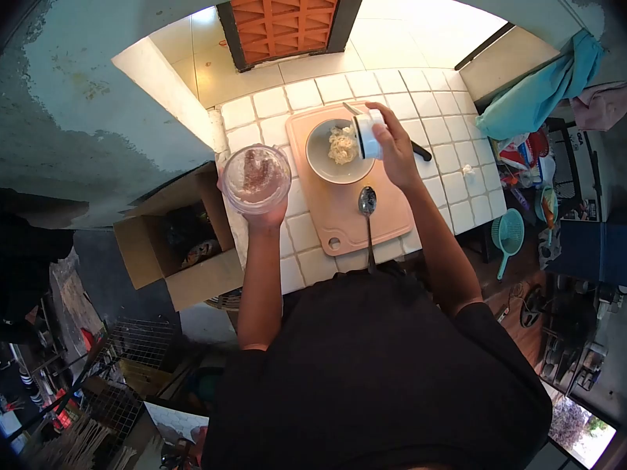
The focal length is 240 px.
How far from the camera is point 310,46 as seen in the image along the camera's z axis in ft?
4.237

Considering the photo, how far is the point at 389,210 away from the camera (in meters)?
0.543

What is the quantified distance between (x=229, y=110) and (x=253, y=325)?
50.2 centimetres

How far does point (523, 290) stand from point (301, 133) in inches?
101.43

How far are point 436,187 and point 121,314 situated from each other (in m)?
2.142

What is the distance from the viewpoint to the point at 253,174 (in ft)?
1.316

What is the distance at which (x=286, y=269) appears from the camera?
1.803 ft

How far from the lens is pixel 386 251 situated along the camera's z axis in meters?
0.571

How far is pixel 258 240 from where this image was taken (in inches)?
15.90

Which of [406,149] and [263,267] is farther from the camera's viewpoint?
[263,267]

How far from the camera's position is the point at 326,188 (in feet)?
1.766

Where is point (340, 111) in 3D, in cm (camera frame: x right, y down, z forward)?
(6.4, -29.8, 52.3)

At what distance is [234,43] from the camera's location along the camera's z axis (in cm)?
103.9

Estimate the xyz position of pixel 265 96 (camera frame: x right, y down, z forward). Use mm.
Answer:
(-121, -346, 523)

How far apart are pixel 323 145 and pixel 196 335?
154.6 cm

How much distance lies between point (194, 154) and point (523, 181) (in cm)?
111.0

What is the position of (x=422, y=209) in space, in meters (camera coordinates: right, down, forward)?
(0.178, -0.042, 0.364)

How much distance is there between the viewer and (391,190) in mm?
537

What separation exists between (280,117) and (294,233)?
0.281m
